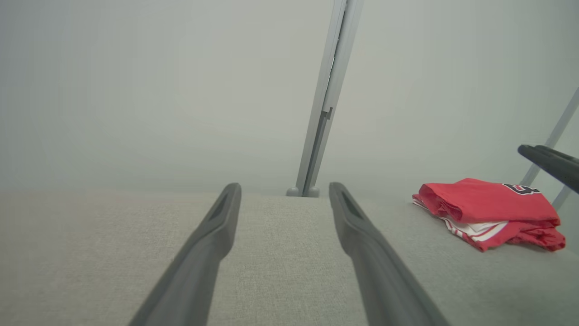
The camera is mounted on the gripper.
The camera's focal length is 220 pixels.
[request] How far is point (233,163) from me, looking through this camera?
[reply] 0.632 m
[request] How far is point (361,263) from me, looking through this camera?
[reply] 0.071 m
[request] How far is point (399,135) from me, looking through this camera?
[reply] 0.722 m
[request] How far is point (343,209) from me, looking through this camera?
[reply] 0.086 m
